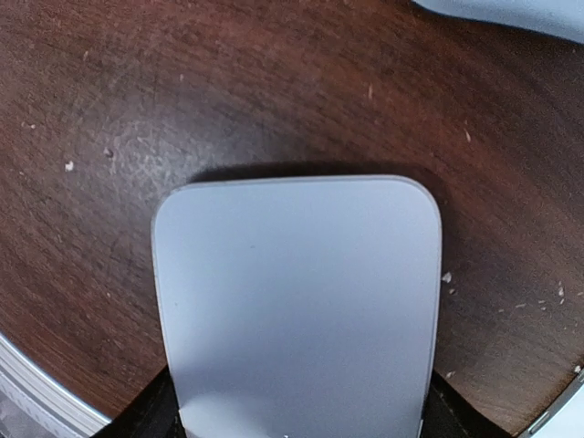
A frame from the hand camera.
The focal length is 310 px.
viewer distance to point (x=304, y=17): 6.1 centimetres.
distance point (x=331, y=282) to the phone near (x=297, y=301): 0.9 centimetres.
the phone near (x=297, y=301) camera depth: 6.8 centimetres.
